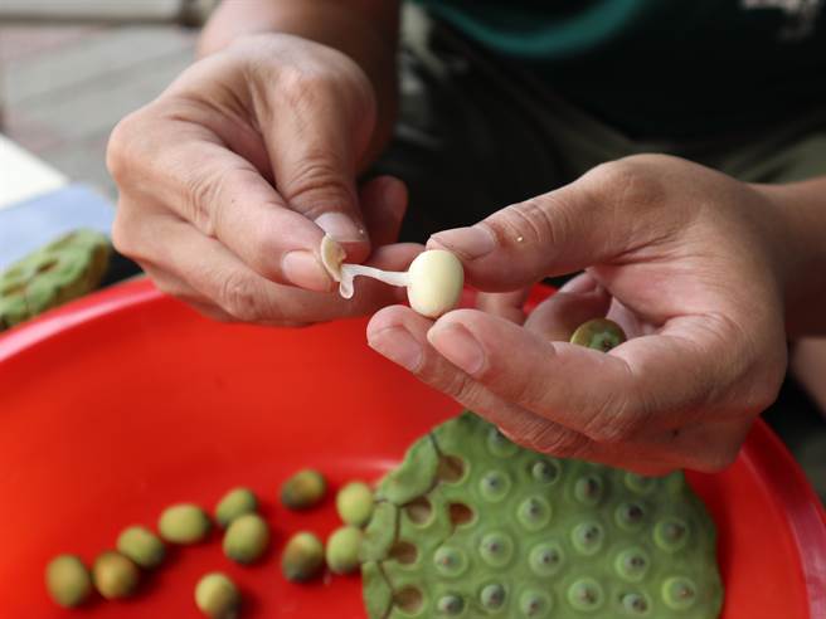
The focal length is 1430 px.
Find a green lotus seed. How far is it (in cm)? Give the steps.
Position in the image: (68, 580)
Opposite edges: (58, 556), (77, 605)
Span in pixels = √((77 - 58)² + (605 - 556)²) = 53 px
Actual span ≈ 1.6 cm
Depth = focal length · actual span / span in pixels = 1430 · 1.6 / 53 = 43.2 cm
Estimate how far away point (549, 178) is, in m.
0.58
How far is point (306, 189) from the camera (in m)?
0.39
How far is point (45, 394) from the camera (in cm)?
45.8
